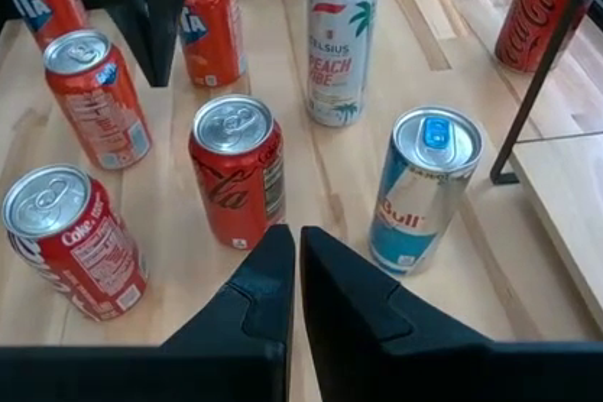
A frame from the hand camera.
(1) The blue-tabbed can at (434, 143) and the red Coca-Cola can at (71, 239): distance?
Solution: 22.1 centimeters
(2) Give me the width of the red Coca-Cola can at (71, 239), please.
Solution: 5.9 centimeters
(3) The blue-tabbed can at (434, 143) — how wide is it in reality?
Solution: 4.8 centimeters
